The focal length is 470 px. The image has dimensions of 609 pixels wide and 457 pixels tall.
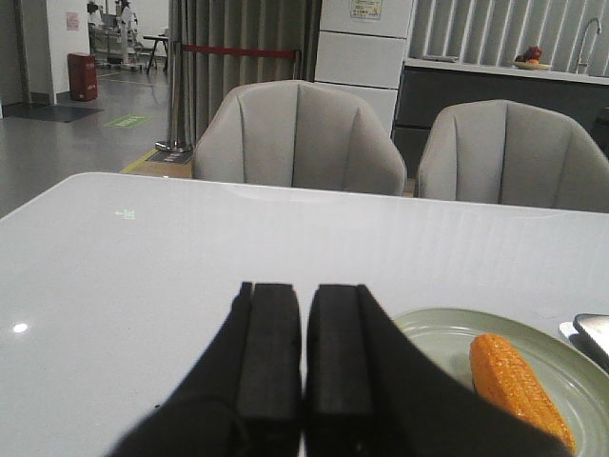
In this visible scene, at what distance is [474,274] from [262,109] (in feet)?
2.26

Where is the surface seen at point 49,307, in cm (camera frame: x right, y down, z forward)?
(-24.9, 9.8, 45.7)

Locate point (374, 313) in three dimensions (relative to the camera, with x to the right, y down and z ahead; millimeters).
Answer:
(14, 22, 98)

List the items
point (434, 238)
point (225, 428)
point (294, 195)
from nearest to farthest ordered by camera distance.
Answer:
point (225, 428) → point (434, 238) → point (294, 195)

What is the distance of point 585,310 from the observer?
543 millimetres

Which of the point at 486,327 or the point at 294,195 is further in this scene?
the point at 294,195

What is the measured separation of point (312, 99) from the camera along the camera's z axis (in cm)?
115.8

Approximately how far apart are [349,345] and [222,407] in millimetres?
30

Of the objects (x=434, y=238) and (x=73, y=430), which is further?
(x=434, y=238)

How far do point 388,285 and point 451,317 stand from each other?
4.38 inches

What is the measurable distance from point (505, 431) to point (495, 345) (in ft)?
1.18

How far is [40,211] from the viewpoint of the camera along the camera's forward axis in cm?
66.1

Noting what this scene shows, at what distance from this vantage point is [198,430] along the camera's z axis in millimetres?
64

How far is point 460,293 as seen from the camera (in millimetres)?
555

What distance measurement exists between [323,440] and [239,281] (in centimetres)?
46.9

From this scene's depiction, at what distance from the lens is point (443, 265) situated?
0.62m

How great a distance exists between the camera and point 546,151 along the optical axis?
1.16 metres

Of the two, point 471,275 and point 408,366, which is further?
point 471,275

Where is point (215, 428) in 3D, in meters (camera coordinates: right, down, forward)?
(-0.012, 0.030, 0.065)

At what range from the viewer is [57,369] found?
37.8 cm

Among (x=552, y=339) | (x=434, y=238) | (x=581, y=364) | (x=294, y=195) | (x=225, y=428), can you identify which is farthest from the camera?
(x=294, y=195)

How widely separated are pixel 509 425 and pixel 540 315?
1.711ft

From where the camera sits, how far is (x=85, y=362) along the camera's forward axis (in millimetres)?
390
